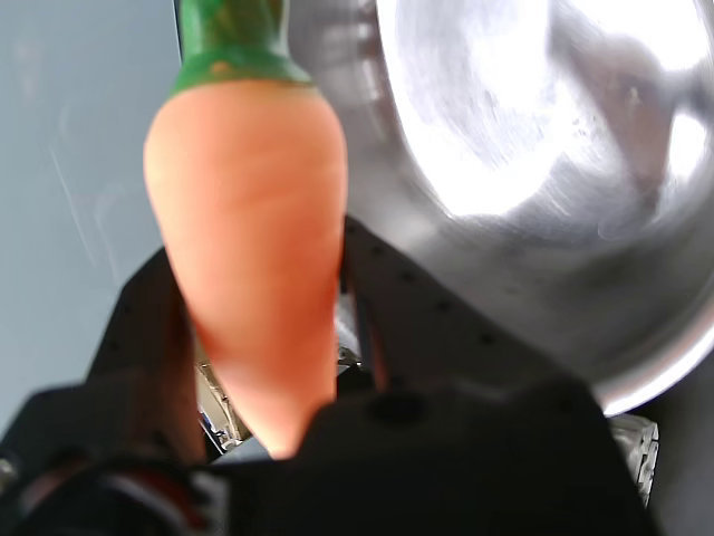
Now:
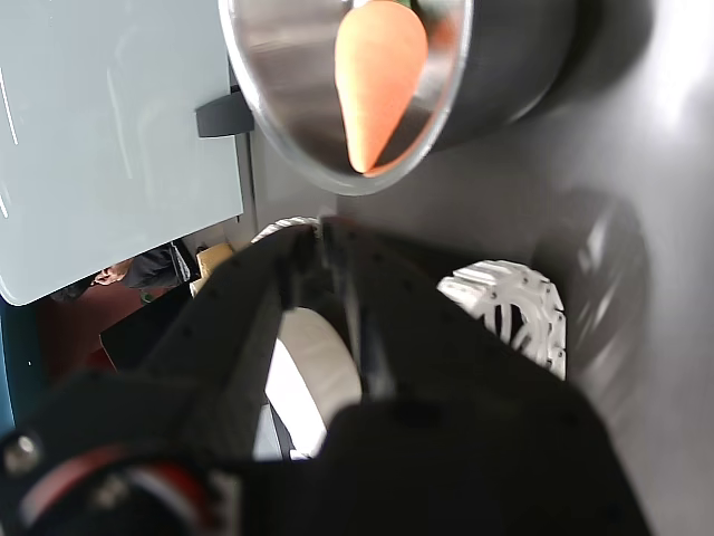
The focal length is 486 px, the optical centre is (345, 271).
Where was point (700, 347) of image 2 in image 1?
out of view
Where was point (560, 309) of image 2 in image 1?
[656, 439]
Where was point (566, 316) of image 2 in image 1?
[659, 443]
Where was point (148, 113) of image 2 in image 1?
[110, 221]
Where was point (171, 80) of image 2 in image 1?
[131, 178]
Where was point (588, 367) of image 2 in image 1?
[676, 481]
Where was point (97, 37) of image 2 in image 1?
[34, 137]
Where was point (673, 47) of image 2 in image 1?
out of view
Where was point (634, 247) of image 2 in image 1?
out of view
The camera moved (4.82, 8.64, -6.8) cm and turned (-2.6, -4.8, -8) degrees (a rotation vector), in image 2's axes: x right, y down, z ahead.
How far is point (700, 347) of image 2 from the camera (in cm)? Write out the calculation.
Same point in image 1: out of view, so can't triangulate
Depth by eye ≈ 18.6 cm
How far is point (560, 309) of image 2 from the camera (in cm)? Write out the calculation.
Same point in image 1: (656, 439)
Lens distortion: too large to triangulate
Depth by eye ≈ 26.4 cm
